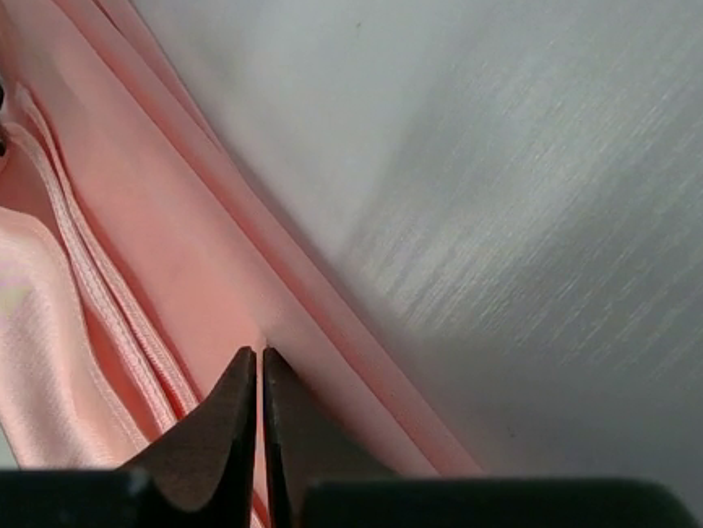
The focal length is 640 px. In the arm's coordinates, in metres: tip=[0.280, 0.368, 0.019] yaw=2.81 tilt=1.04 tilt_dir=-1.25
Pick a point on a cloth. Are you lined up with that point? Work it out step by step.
Cloth: pixel (120, 262)
Going straight down, the gripper lands at: (273, 358)
Offset right in the picture ≈ -0.058 m
Offset up in the picture ≈ 0.019 m
Picture right, in the arm's axes = (cos(yaw), sin(yaw)) = (cos(2.81), sin(2.81)) = (-0.946, 0.326)
Picture up, in the arm's axes = (-sin(yaw), cos(yaw)) = (-0.326, -0.946)
Move = offset right × picture right + offset up × picture up = -0.058 × (-0.946, 0.326) + 0.019 × (-0.326, -0.946) = (0.049, -0.037) m
Goal = tip + move = (0.280, 0.368) + (0.049, -0.037) = (0.329, 0.331) m
Distance to move = √(0.049² + (-0.037)²) = 0.061 m
Lined up (within 0.02 m)? 0.061 ≥ 0.02, so no
